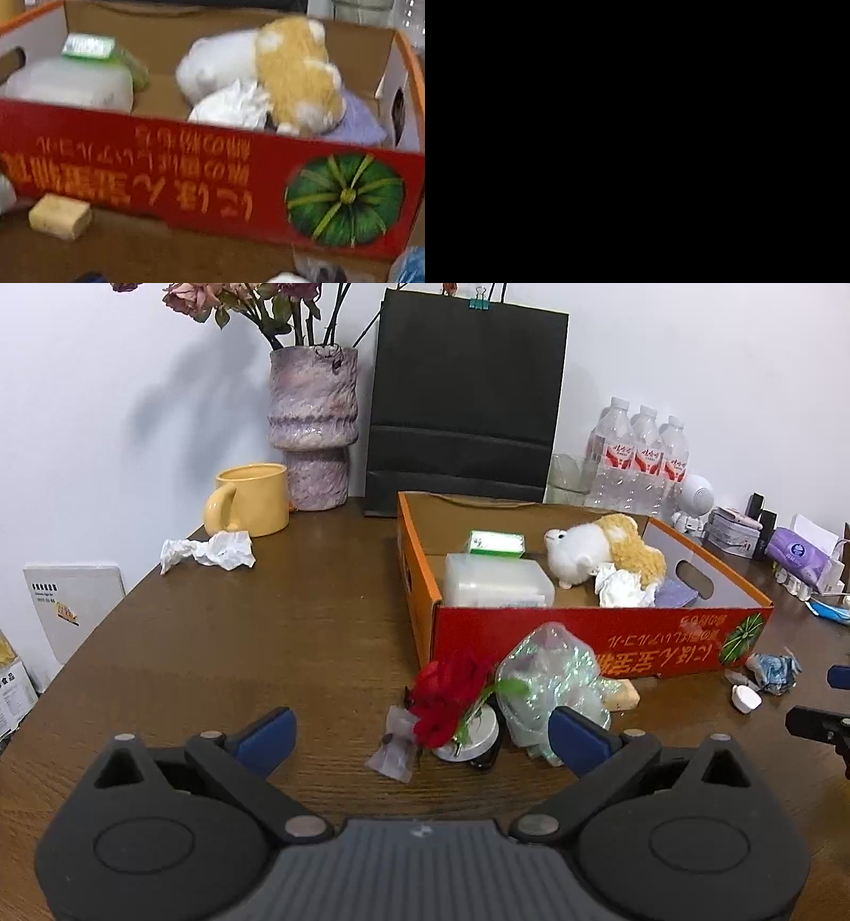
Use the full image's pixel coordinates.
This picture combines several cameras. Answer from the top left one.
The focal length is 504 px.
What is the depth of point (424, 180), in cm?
23.5
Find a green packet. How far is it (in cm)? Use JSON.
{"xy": [90, 48], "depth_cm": 37.1}
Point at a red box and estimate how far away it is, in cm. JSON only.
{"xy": [203, 174], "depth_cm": 25.1}
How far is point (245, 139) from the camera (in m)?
0.235
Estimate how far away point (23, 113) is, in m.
0.249
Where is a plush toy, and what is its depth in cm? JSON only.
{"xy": [269, 73], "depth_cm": 36.0}
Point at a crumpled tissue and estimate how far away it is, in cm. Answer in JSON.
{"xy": [231, 104], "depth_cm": 34.1}
